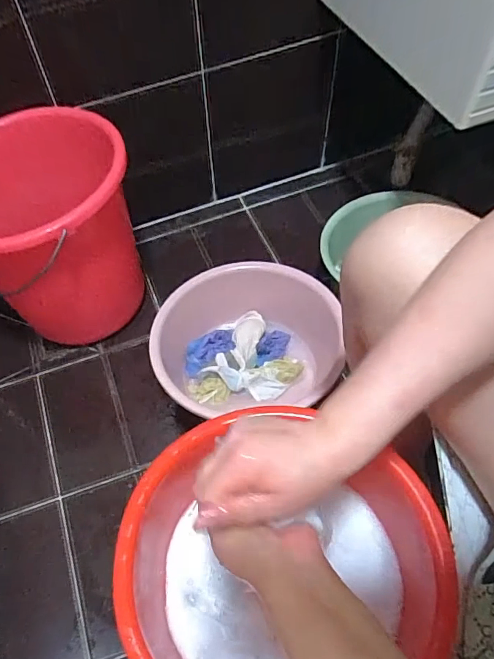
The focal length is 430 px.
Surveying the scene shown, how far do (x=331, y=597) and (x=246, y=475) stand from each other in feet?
0.325

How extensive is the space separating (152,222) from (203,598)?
0.960 m

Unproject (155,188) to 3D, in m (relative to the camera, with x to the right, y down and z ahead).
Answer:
(-0.248, -0.324, 1.231)

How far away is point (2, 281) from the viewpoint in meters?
0.796

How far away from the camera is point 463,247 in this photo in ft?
1.157

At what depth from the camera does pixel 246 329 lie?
901 mm

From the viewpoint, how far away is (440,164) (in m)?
1.229

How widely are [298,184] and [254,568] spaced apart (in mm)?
1158

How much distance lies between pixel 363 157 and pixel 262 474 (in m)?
1.216

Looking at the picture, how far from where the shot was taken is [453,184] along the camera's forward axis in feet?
4.130

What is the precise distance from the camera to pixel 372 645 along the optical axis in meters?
0.230

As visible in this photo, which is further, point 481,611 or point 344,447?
point 481,611

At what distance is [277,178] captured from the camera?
4.270ft

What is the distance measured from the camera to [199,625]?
0.455 m

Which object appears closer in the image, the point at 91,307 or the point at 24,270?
the point at 24,270

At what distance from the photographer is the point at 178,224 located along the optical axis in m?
1.222

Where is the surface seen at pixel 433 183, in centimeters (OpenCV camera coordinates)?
(45.5, -32.0, 125.4)

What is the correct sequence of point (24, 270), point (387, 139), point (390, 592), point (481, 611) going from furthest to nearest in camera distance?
point (387, 139), point (24, 270), point (390, 592), point (481, 611)

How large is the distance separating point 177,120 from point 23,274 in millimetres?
572

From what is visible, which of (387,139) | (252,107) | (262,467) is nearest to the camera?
(262,467)

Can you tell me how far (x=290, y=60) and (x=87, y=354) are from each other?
0.768 meters

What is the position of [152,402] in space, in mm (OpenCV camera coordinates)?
(-211, 178, 912)

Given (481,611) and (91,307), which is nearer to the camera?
(481,611)
